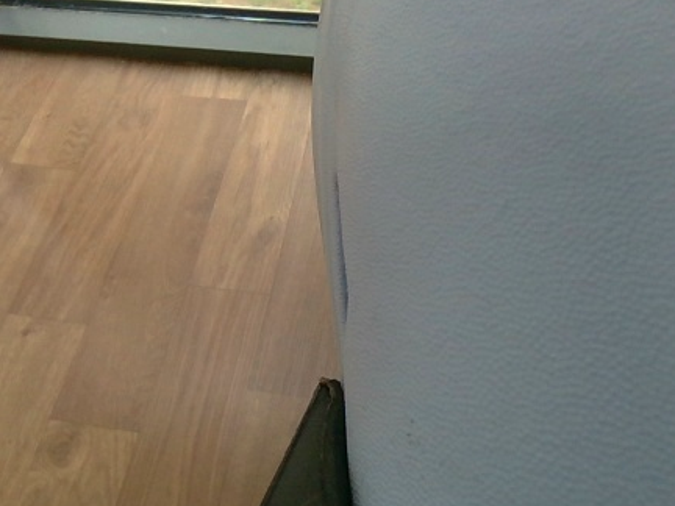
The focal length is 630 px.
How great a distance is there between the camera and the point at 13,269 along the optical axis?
77.4 centimetres

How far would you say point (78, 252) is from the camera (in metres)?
0.784

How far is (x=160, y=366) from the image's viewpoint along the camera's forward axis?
692 mm

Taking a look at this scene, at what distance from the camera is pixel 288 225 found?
79.6 centimetres

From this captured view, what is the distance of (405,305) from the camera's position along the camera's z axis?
0.237 feet

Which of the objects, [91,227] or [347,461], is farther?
[91,227]

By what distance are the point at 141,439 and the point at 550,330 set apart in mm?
648

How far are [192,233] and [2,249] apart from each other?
0.840 ft

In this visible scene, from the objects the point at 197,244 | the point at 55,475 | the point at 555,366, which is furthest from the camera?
the point at 197,244

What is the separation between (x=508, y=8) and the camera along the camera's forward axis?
71 millimetres

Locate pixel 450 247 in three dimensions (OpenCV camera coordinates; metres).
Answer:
(0.013, -0.001, 0.075)

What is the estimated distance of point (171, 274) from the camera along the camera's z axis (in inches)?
29.96

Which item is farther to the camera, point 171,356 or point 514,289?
point 171,356

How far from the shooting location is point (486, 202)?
0.073 metres

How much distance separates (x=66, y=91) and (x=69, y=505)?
62.8 centimetres

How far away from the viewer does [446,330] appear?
7.5 cm

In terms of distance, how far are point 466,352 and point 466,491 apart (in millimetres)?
16

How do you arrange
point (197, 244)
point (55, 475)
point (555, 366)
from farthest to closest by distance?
point (197, 244), point (55, 475), point (555, 366)

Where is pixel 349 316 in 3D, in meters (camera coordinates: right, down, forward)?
(0.001, 0.008, 0.080)

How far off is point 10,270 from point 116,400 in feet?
0.813

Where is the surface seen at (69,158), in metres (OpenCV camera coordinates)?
(-0.383, -0.135, 0.871)

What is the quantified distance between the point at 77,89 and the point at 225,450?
62.5 cm
